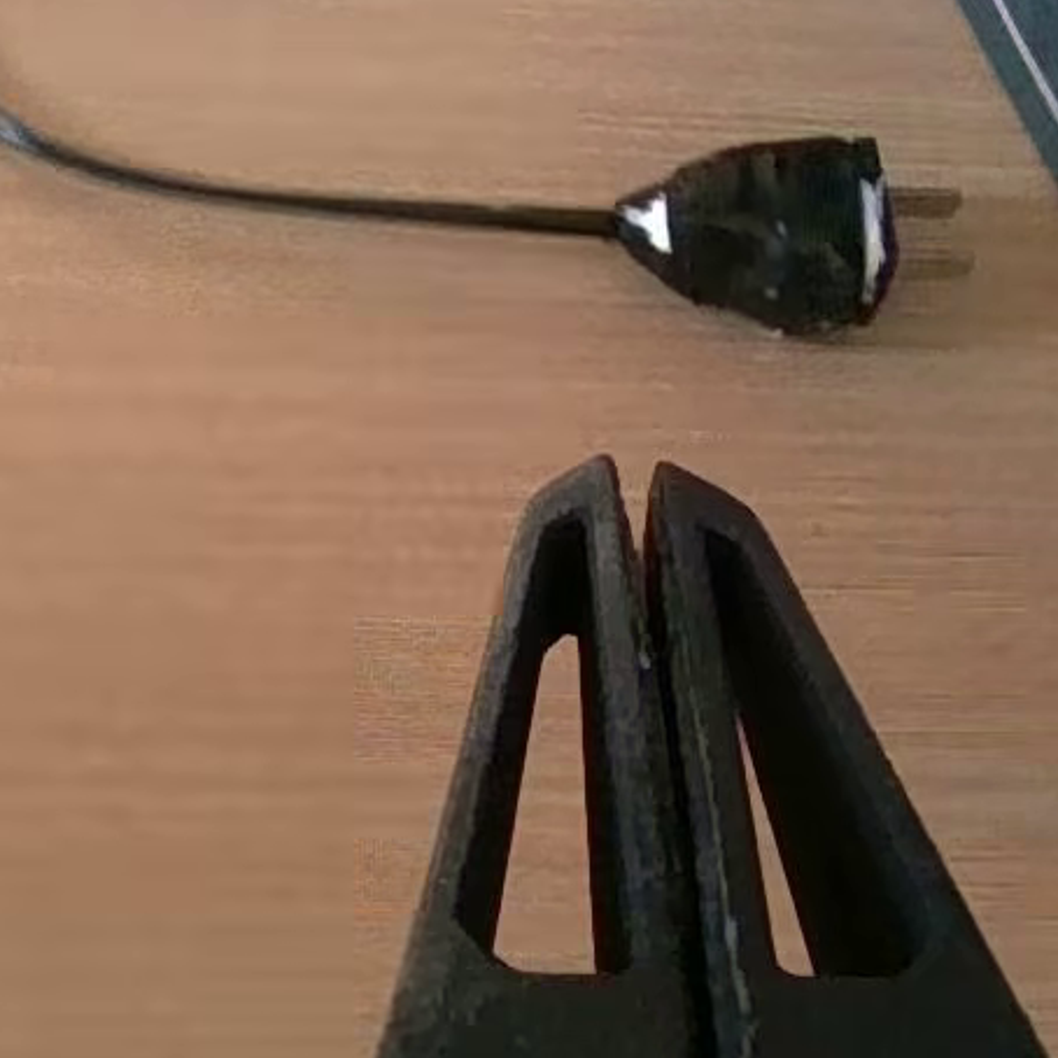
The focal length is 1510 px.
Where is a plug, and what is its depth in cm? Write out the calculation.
Position in the image: (767, 229)
Endpoints: (691, 163), (887, 289)
Size in pixels = sqrt((887 - 691)**2 + (289 - 163)**2) = 233 px
Actual size ~ 3.6 cm
Distance from the camera = focal length * actual size / size in pixels = 1510 * 3.6 / 233 = 23.3 cm
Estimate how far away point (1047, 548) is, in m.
0.24
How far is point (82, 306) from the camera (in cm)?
23.7
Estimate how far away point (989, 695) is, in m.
0.23
